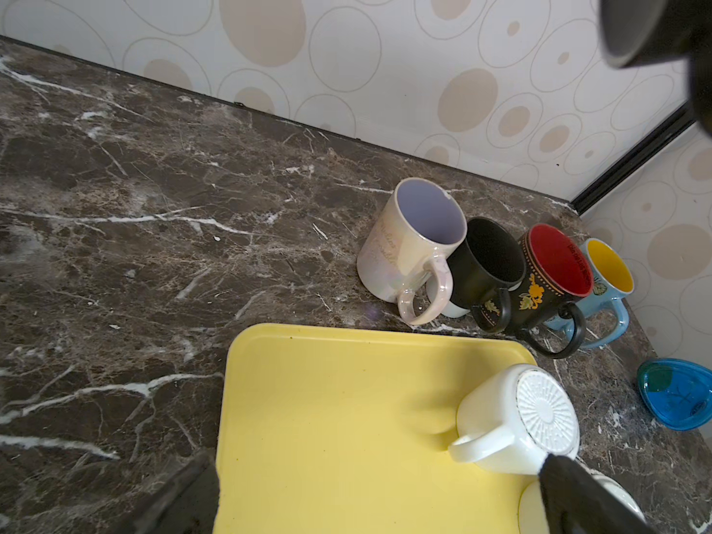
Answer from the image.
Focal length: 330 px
Q1. I want a half-size crop that excludes the red-lined mug seen at column 555, row 286. Which half do I discard, right or left?
A1. Right.

Q2. Starting above the white mug seen at column 422, row 209, does the gripper need to move right in the image to reach the red-lined mug seen at column 555, row 286?
A2. Yes.

